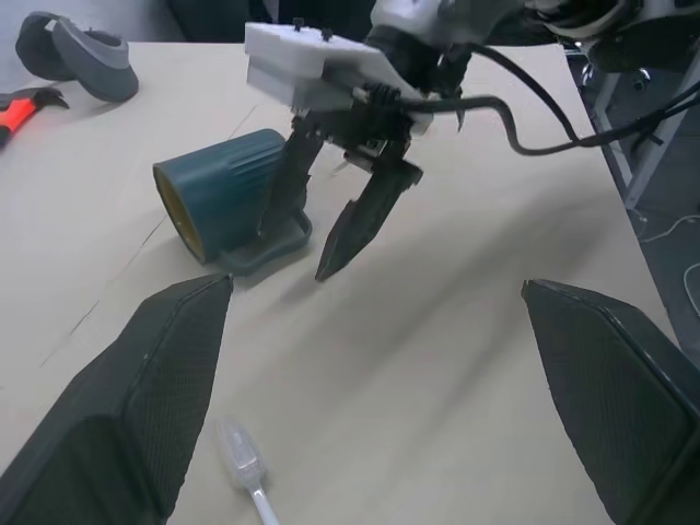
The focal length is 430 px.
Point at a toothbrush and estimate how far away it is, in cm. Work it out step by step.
Position in the image: (244, 462)
Opposite edges: (237, 478), (264, 464)
Apparent size = √((264 - 237)² + (478 - 464)²) = 30 px
Actual size ≈ 1.5 cm
Distance from the camera = focal length · actual size / apparent size = 430 · 1.5 / 30 = 21.5 cm
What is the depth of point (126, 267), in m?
0.35
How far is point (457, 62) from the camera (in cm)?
25.4
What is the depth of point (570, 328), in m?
0.08
